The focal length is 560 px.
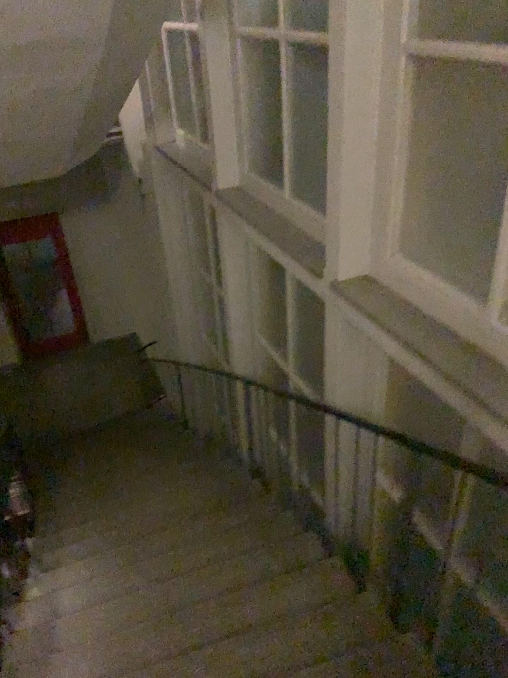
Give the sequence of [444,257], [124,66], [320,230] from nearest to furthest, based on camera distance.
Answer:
[444,257] → [320,230] → [124,66]

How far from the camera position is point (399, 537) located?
222cm

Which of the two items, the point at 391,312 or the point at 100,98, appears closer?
the point at 391,312

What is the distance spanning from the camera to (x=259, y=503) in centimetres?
374

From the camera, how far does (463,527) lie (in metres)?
2.67

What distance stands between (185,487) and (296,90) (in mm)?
2943

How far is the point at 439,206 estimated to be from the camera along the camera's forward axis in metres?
2.15

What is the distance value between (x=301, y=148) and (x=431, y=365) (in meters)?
1.43

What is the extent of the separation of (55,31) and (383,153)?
174 centimetres

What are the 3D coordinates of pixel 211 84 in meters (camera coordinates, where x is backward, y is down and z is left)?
(-3.74, -1.64, 0.27)

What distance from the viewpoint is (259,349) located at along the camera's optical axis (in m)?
4.42

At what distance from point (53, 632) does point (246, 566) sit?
96 centimetres

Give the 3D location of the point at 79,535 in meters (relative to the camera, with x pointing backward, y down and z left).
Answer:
(-3.80, 1.38, 1.17)

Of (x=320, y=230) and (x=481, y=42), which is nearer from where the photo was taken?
(x=481, y=42)

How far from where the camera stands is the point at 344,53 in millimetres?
2178

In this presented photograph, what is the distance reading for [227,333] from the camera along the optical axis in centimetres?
462

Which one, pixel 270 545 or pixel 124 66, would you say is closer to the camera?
pixel 270 545

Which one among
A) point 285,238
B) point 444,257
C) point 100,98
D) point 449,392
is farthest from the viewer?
point 100,98

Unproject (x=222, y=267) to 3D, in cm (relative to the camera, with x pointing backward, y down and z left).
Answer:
(-439, -50, 24)

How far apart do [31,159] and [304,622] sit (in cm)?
397

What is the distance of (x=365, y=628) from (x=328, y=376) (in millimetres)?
1241

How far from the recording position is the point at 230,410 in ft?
15.6

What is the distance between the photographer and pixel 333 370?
301cm
